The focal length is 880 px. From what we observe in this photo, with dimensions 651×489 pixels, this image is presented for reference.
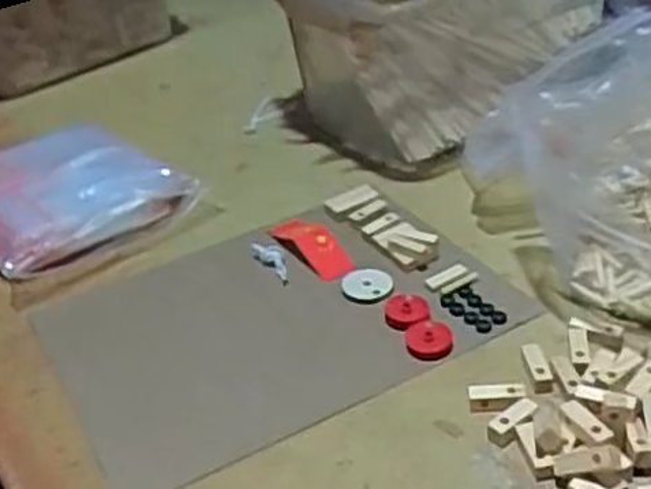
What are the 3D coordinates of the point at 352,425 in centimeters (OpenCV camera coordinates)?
(1.5, 10.1, 49.6)

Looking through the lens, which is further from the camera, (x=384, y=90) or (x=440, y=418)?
(x=384, y=90)

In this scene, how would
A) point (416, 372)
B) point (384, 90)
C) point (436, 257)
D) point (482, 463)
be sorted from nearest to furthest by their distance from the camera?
1. point (482, 463)
2. point (416, 372)
3. point (436, 257)
4. point (384, 90)

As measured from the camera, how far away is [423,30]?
2.175 ft

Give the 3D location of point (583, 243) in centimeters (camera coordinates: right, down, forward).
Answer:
(17.1, 0.0, 58.6)

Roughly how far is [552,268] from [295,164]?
254 mm

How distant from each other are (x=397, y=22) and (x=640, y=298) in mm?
249

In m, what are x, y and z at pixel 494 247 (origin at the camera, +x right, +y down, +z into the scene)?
(0.120, 0.002, 0.624)

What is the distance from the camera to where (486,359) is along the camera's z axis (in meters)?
0.511

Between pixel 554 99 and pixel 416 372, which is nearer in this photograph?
pixel 416 372

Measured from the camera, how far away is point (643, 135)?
64.2 cm

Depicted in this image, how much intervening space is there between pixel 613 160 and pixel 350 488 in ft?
1.073

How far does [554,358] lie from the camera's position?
1.619 ft

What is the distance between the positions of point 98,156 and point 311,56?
19.0cm

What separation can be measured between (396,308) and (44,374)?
0.219 metres

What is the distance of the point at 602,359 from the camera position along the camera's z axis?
1.650 ft

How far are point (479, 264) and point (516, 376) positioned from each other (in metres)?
0.113

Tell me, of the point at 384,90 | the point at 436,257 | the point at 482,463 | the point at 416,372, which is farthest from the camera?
the point at 384,90

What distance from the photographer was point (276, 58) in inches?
30.53

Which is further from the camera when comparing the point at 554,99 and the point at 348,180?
the point at 348,180

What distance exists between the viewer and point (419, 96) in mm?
705

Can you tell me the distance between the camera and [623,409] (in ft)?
1.463

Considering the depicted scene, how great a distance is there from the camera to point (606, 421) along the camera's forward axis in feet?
1.451
